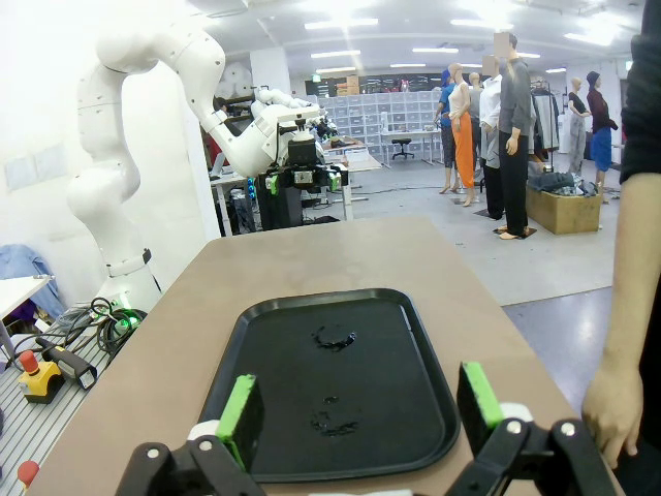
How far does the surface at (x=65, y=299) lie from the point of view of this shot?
2.118 metres, roughly.
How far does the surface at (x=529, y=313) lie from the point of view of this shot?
1.963 metres, roughly.
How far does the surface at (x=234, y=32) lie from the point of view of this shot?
4.467 metres, roughly.
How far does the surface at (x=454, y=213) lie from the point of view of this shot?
3.814 metres, roughly.
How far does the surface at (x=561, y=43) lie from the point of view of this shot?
4.404 metres, roughly.
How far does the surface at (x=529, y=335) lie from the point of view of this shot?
1.779 metres, roughly.
